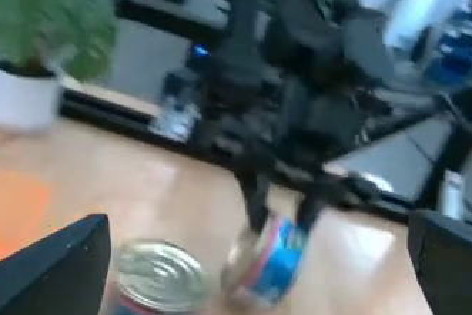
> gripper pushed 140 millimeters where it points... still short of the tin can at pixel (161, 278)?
Yes.
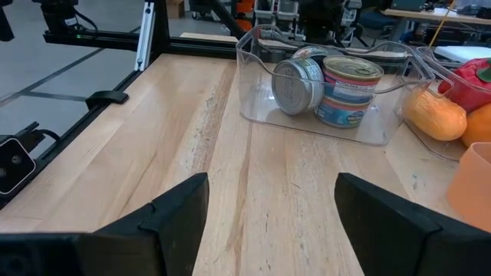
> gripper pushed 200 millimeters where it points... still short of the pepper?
Yes.
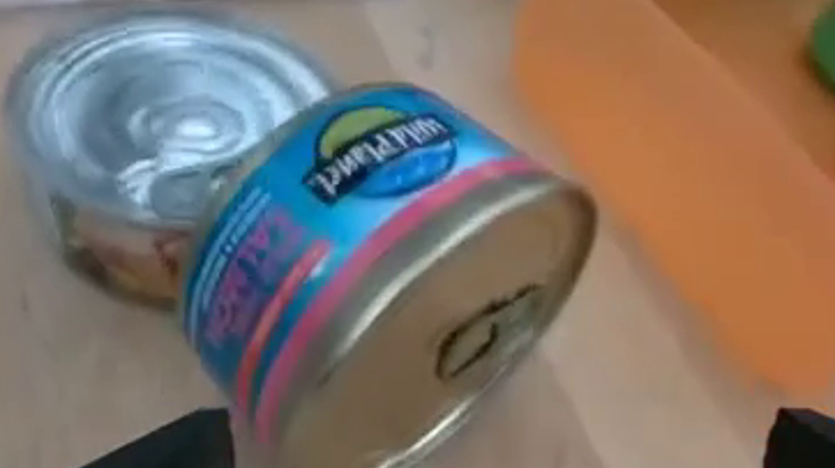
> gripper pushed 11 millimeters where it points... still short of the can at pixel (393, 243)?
Yes.
